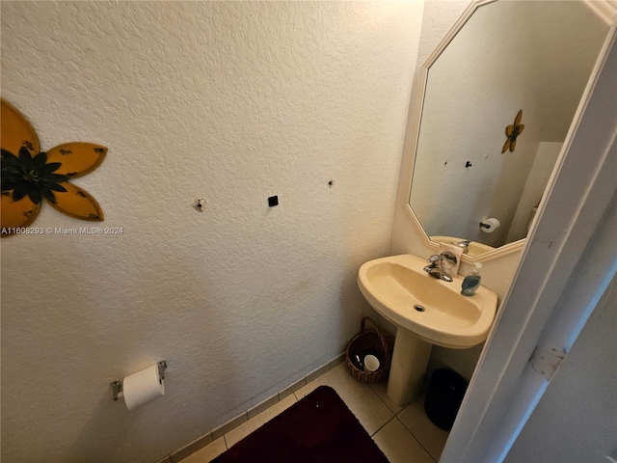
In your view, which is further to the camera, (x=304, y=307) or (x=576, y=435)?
(x=304, y=307)

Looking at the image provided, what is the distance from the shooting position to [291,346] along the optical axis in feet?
3.93

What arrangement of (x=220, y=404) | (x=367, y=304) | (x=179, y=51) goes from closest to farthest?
(x=179, y=51)
(x=220, y=404)
(x=367, y=304)

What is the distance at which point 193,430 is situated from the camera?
41.3 inches

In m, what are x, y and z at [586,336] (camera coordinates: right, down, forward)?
(0.43, 0.16, 0.35)

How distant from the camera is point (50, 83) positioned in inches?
19.7

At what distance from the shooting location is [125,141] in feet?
1.95

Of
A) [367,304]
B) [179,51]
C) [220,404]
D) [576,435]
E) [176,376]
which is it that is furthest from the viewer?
[367,304]

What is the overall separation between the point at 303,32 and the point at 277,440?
1.72 meters

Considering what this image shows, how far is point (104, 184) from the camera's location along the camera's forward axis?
0.60 m

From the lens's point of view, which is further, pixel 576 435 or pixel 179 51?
pixel 179 51

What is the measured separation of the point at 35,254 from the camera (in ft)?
1.88

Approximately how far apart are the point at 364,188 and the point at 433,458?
1.30 m

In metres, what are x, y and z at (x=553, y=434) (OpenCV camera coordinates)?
(0.44, 0.37, 0.41)

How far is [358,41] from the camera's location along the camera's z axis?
842 mm

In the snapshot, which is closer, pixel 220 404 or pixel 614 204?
pixel 614 204

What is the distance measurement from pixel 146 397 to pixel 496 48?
5.77 feet

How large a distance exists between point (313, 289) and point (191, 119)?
0.87 meters

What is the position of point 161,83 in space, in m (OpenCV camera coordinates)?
(-0.39, -0.39, 0.60)

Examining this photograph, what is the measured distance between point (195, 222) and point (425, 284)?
1047 millimetres

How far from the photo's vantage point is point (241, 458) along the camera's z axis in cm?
105

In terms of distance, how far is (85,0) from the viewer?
49cm

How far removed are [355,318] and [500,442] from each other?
90 centimetres
